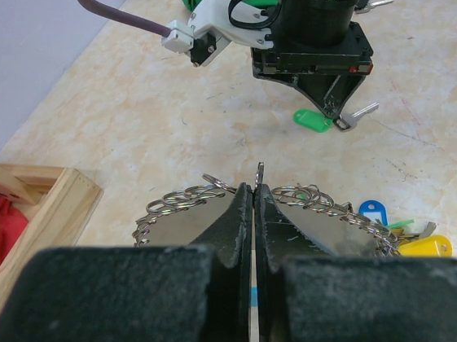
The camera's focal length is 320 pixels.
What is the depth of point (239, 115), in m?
0.402
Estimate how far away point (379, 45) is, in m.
0.402
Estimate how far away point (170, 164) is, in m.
0.387
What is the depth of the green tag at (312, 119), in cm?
37.1
